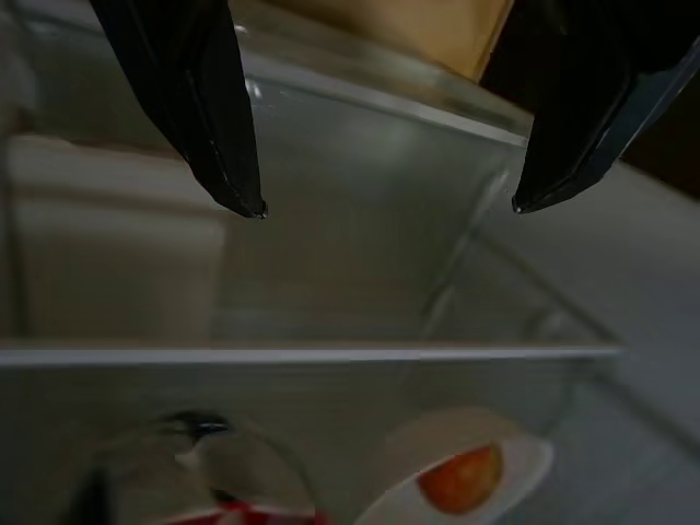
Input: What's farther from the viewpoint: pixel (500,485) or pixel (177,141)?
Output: Pixel (500,485) lies farther out.
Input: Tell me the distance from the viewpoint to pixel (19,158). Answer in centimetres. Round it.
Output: It's about 27 cm away.
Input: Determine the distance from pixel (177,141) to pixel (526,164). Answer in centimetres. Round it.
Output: Best guess: 8 cm.
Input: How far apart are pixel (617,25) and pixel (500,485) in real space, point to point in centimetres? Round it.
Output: Around 27 cm, point to point.
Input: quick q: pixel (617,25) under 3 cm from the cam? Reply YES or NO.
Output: NO
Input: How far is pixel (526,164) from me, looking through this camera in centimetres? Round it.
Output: Close to 10 cm.
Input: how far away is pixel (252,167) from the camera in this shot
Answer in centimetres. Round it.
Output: It's roughly 10 cm from the lens.
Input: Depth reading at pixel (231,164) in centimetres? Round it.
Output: I'd estimate 9 cm.
